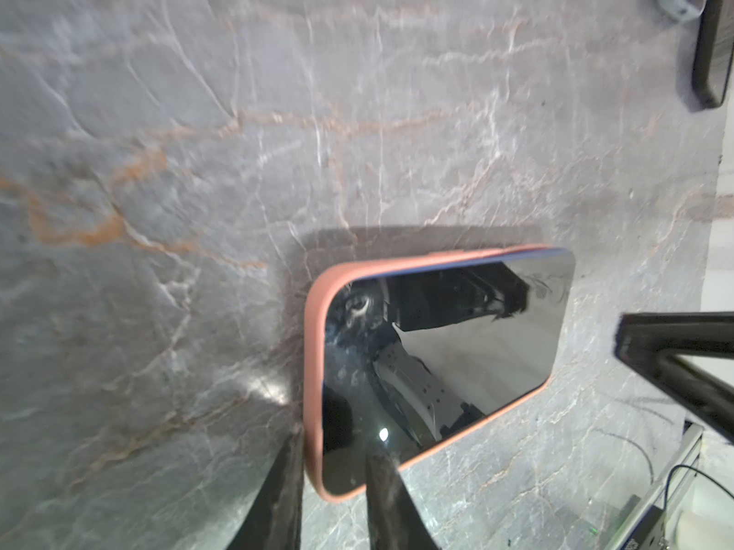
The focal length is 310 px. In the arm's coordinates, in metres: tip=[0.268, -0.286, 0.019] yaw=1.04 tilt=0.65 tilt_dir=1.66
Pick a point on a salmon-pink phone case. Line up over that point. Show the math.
Salmon-pink phone case: at (312, 381)
Going straight down, the gripper lands at: (327, 446)
Error right in the picture ≈ -0.004 m
Error up in the picture ≈ 0.021 m
Picture right, in the arm's axes = (cos(yaw), sin(yaw)) = (cos(1.04), sin(1.04)) = (0.506, 0.862)
Picture up, in the arm's axes = (-sin(yaw), cos(yaw)) = (-0.862, 0.506)
Move = error right * picture right + error up * picture up = -0.004 * (0.506, 0.862) + 0.021 * (-0.862, 0.506) = (-0.020, 0.007) m
Goal = tip + move = (0.268, -0.286) + (-0.020, 0.007) = (0.248, -0.279) m
Length of the move = sqrt((-0.020)^2 + 0.007^2) = 0.021 m
Lined up already (within 0.02 m)? 0.021 >= 0.02, so no
